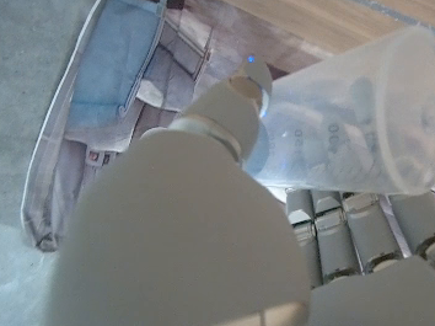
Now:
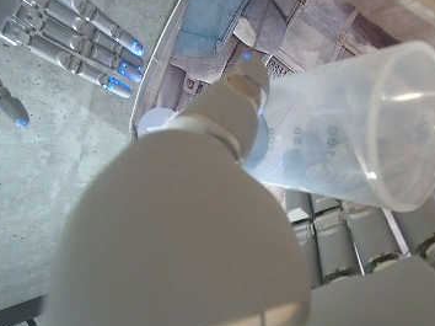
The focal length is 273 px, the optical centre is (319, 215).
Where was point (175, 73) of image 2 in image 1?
[72, 147]
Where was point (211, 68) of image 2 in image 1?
[117, 135]
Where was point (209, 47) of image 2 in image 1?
[111, 114]
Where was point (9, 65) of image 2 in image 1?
out of view
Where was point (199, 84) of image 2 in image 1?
[105, 154]
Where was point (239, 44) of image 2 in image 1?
[145, 107]
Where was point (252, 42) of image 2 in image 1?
[160, 102]
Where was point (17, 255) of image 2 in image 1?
out of view
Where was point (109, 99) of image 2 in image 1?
out of view
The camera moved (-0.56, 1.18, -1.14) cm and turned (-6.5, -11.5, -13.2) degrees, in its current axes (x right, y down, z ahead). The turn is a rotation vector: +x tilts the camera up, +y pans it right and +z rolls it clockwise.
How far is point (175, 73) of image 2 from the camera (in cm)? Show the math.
Same point in image 1: (72, 147)
Lens distortion: small, but non-square pixels can throw off triangulation
Depth: about 88.4 cm
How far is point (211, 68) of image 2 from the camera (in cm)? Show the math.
Same point in image 1: (117, 135)
Lens distortion: small, but non-square pixels can throw off triangulation
Depth: about 86.1 cm
